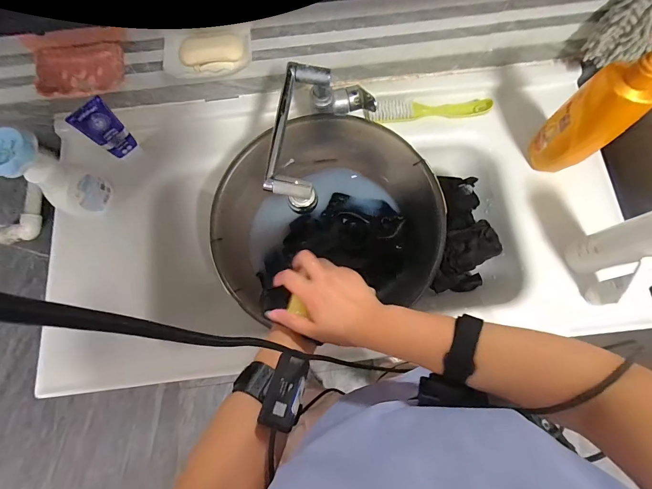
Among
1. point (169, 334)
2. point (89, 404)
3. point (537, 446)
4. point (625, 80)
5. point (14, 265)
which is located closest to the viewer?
point (169, 334)

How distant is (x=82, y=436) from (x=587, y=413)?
3.439 feet

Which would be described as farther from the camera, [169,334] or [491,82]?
[491,82]

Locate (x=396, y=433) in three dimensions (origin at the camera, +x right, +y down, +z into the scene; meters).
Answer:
(0.065, 0.174, 0.307)

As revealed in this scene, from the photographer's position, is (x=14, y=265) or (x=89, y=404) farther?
(x=89, y=404)

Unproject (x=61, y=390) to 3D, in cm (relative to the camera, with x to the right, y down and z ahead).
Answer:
(-44.0, 24.2, 55.4)

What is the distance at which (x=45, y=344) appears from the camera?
542 millimetres

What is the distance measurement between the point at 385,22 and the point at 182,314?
2.036 ft

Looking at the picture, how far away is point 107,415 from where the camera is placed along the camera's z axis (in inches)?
36.72

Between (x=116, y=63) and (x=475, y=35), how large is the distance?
0.574 metres

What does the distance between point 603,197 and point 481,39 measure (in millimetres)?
363

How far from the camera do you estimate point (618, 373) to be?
0.921ft

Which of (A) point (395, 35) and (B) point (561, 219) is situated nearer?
(A) point (395, 35)

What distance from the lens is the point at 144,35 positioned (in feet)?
1.623

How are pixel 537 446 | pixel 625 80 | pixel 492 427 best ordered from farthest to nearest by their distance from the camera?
pixel 625 80, pixel 492 427, pixel 537 446

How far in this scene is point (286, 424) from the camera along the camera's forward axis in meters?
0.304

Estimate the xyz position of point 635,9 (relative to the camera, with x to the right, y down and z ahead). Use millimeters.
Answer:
(452, -344, 487)

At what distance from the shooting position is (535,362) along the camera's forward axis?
0.313 m

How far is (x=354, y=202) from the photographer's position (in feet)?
2.154

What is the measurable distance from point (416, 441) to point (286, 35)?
559 mm

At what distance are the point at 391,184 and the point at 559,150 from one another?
0.888ft

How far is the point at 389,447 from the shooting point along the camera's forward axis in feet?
0.937

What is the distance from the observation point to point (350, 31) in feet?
1.736
